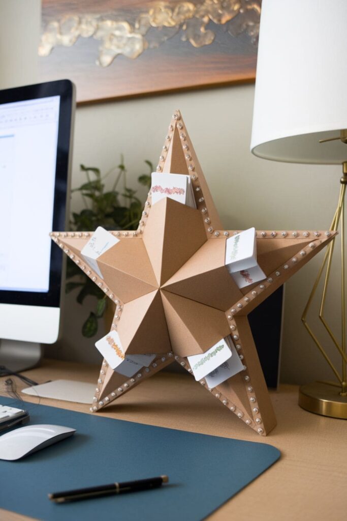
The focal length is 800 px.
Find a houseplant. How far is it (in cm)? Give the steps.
Location: (107, 217)
Endpoints: (83, 334), (122, 156)
Span in the image = sqrt((122 - 83)^2 + (334 - 156)^2) = 182 px
Actual span ≈ 33.2 cm
Distance = focal length * actual span / span in the image = 800 * 33.2 / 182 = 145.9 cm
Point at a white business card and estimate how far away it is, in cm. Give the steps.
Location: (98, 247)
Endpoints: (89, 265), (106, 230)
Span in the image = sqrt((106 - 89)^2 + (265 - 230)^2) = 39 px
Actual span ≈ 5.6 cm
Distance = focal length * actual span / span in the image = 800 * 5.6 / 39 = 114.9 cm
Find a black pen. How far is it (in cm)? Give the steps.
Location: (107, 489)
Endpoints: (49, 498), (168, 480)
Span in the image = sqrt((168 - 49)^2 + (498 - 480)^2) = 120 px
Actual span ≈ 13.0 cm
Distance = focal length * actual span / span in the image = 800 * 13.0 / 120 = 86.7 cm
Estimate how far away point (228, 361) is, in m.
1.06
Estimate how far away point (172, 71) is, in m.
1.45
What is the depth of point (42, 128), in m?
1.33
